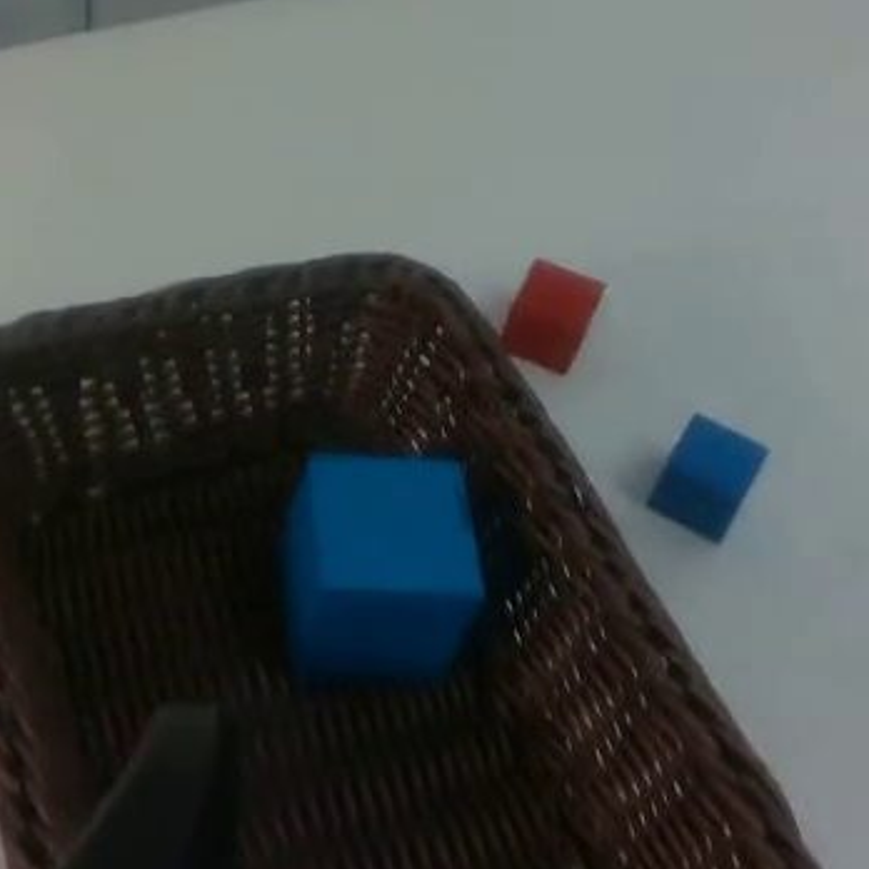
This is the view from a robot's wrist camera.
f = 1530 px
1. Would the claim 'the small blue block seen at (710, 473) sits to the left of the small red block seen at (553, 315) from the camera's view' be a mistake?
yes
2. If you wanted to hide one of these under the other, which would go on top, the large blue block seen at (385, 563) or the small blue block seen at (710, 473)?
the large blue block
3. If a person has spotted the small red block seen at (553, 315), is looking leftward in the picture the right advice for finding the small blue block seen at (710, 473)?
no
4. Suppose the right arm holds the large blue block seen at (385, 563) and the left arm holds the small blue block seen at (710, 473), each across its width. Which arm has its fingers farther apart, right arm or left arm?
right arm
